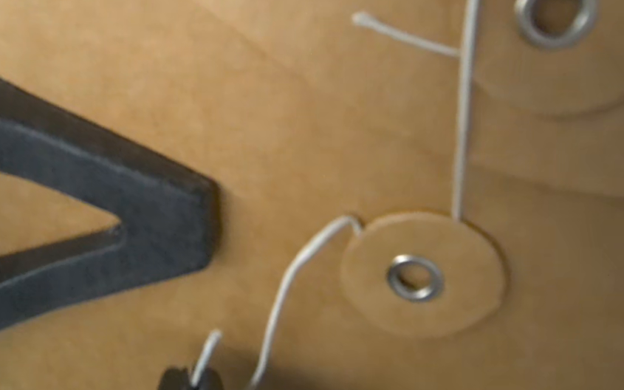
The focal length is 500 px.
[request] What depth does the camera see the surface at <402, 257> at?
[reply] Roughly 3.4in.
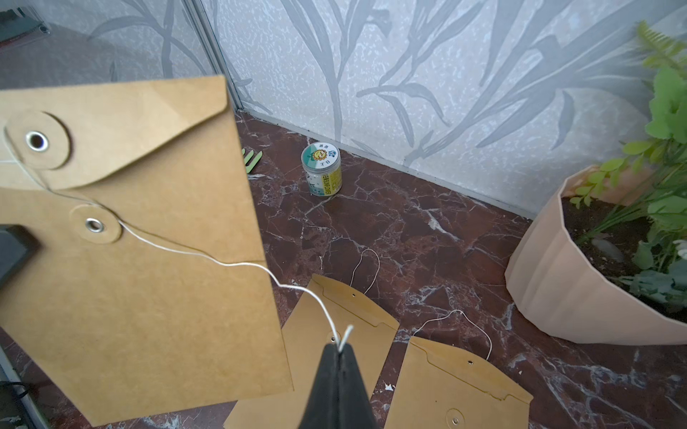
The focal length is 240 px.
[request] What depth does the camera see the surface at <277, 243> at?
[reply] Roughly 20.0in.
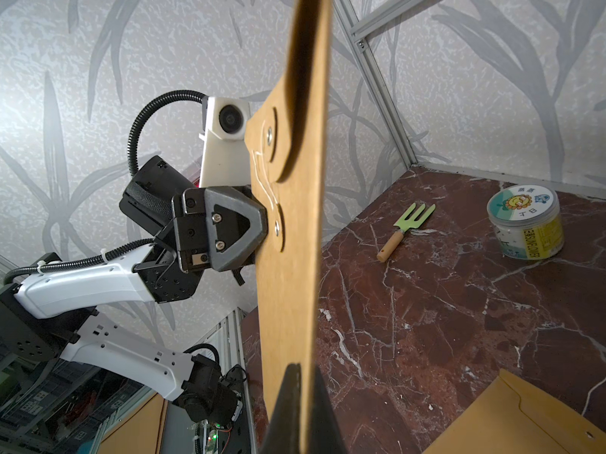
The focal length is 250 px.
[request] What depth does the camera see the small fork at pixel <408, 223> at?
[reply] Roughly 24.8in.
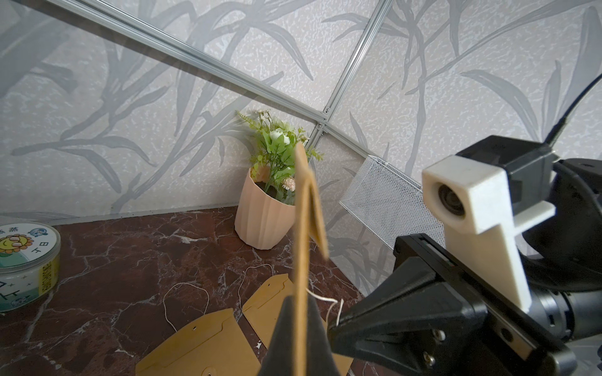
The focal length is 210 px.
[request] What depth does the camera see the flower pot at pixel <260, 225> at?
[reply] Roughly 22.9in.
